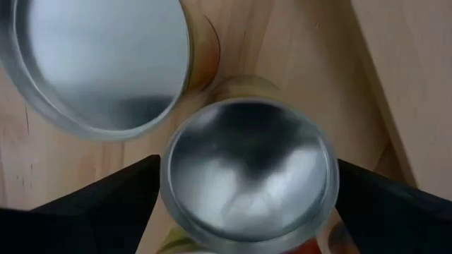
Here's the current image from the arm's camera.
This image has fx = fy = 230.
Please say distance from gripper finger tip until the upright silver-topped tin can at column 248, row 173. Straight-line range from the fingertips to the upright silver-topped tin can at column 248, row 173: 0.025 m.
